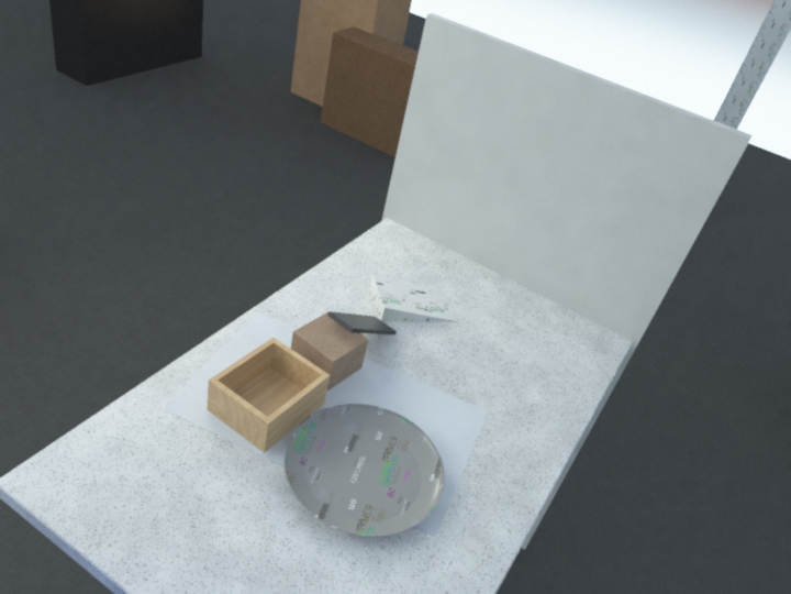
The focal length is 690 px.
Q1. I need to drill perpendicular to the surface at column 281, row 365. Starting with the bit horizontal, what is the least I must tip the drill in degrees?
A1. 0

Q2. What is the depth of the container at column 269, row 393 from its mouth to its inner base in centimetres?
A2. 5.3

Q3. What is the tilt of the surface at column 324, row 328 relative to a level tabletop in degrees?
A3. 0

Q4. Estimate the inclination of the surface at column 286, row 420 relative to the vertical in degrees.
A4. 0

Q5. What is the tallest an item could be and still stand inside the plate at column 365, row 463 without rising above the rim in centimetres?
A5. 1.5

